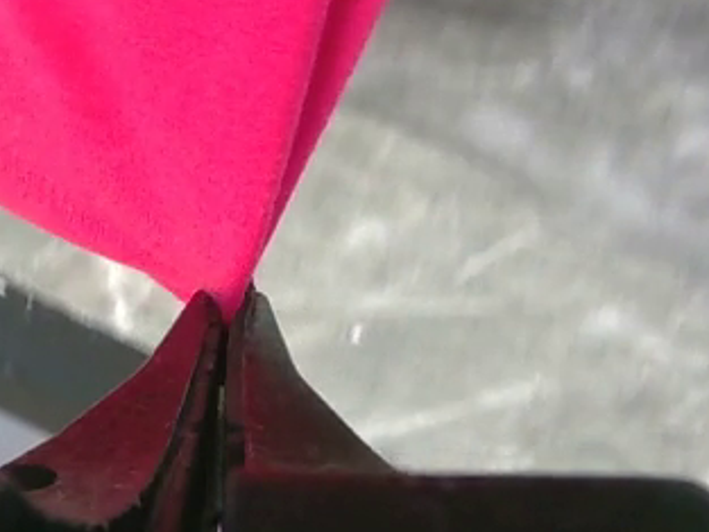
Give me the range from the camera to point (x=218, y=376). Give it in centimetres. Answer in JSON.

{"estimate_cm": 10}

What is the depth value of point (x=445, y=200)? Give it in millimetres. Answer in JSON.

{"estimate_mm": 229}

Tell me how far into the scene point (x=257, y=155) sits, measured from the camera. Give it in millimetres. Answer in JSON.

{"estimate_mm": 167}

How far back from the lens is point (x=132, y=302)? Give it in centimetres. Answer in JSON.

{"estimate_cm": 32}

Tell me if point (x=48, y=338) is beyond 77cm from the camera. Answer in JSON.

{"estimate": false}

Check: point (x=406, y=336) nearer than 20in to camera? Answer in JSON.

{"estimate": true}

